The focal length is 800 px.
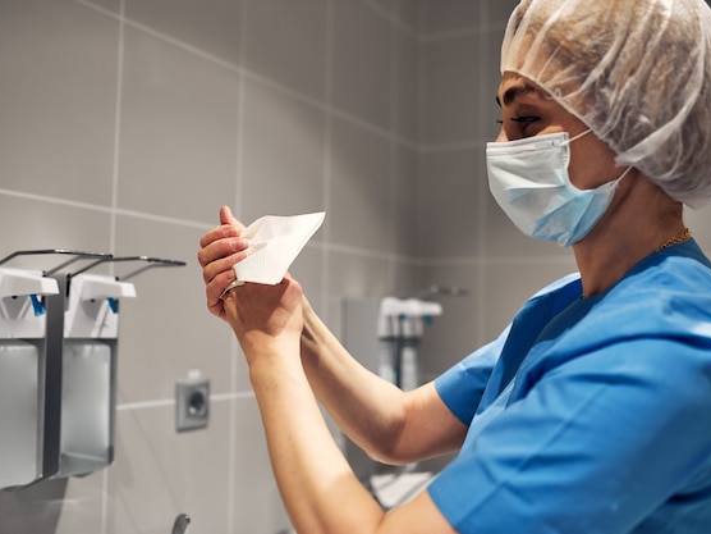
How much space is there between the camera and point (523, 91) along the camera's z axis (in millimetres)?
946

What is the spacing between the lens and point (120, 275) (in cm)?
154

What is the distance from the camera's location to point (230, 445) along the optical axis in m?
1.85

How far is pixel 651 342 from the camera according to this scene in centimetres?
78

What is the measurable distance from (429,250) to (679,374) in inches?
81.2

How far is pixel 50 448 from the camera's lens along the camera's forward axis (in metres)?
1.22

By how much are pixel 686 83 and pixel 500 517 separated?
1.66 feet

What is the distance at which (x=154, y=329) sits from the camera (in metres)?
1.63

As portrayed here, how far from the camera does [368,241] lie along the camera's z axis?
2463 mm

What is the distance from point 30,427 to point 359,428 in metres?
0.50

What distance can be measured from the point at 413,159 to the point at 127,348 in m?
1.50

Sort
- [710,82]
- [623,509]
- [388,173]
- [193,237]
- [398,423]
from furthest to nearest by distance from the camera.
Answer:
[388,173]
[193,237]
[398,423]
[710,82]
[623,509]

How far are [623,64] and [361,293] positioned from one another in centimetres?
157

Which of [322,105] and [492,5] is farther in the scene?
[492,5]

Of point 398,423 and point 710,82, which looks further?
point 398,423

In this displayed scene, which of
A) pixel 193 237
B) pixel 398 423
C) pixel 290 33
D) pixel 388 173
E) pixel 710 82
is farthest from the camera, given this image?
pixel 388 173

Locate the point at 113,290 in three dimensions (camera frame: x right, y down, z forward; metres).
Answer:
(-0.41, 0.04, 1.33)

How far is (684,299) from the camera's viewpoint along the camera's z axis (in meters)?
0.82

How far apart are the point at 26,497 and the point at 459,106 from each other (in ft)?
6.38

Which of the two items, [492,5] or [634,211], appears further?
[492,5]

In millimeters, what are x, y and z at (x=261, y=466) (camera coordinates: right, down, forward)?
(-230, 489, 1953)

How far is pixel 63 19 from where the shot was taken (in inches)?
56.7

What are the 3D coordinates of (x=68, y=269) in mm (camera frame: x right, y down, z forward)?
(-512, 5, 1419)
